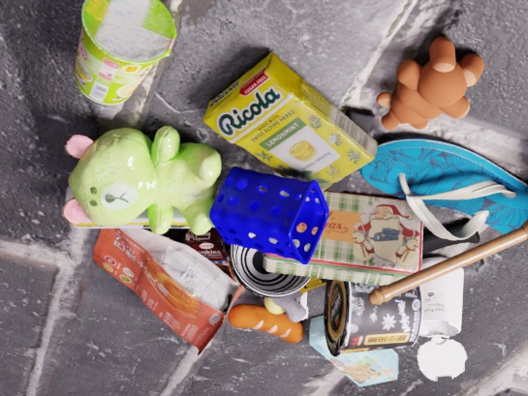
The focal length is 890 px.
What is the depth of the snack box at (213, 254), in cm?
131.2
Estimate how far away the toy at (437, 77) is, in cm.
98.2
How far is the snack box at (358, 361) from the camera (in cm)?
146.8
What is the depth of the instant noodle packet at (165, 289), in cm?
130.4
